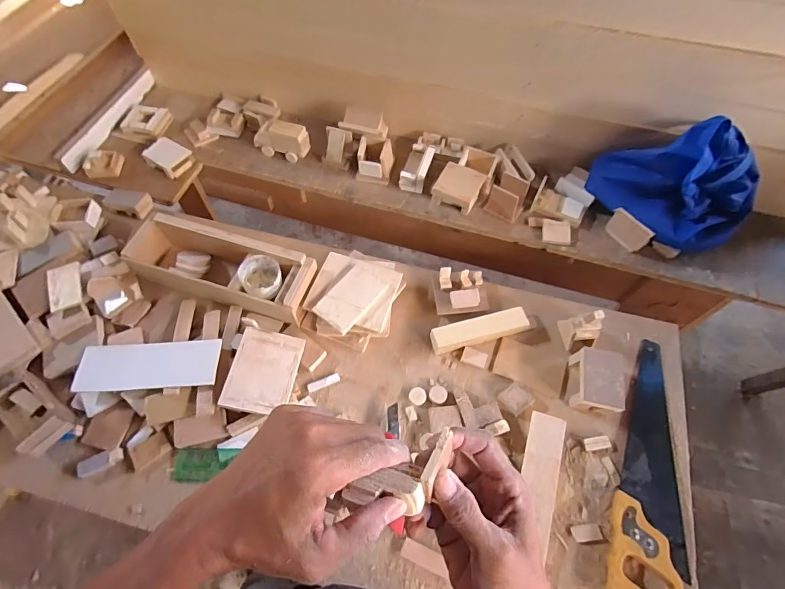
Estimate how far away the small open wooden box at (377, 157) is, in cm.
87.3
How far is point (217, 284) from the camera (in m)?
0.700
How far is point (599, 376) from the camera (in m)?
0.636
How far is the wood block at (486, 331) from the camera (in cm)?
72.2
